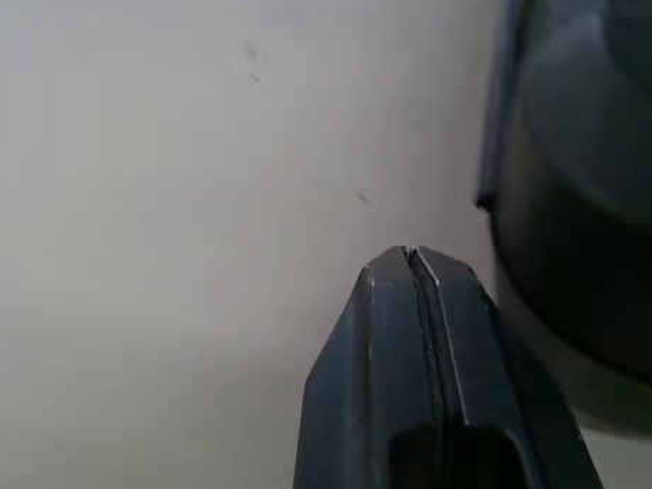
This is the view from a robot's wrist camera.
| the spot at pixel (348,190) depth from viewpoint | 119 mm |
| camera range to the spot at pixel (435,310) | 71 mm |
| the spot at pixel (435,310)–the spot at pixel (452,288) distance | 5 mm |
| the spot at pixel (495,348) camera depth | 68 mm |
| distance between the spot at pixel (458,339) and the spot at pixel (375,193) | 54 mm |
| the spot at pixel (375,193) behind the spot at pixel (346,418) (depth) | 55 mm |
